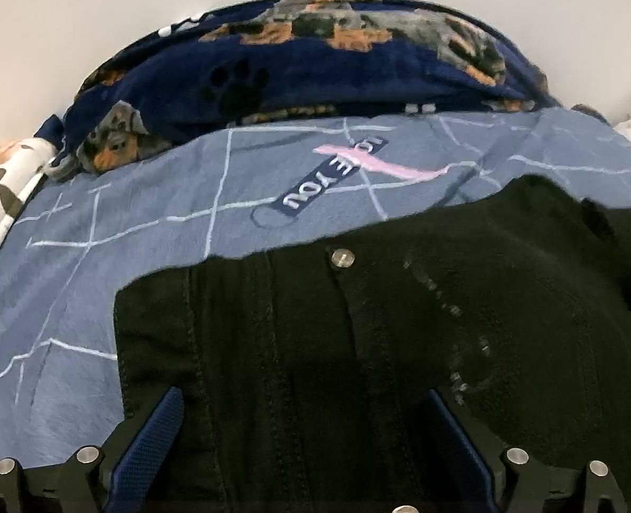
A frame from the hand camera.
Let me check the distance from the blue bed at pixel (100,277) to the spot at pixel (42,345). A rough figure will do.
Looks like 7 centimeters.

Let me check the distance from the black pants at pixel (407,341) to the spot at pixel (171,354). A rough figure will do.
Looks like 9 centimeters.

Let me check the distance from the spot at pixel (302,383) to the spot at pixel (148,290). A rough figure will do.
Looks like 8 centimeters.

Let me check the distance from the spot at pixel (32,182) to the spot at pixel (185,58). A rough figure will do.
Looks like 28 centimeters.

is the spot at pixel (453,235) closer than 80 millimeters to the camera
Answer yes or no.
no

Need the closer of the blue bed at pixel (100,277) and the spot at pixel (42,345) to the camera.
The spot at pixel (42,345) is closer to the camera.

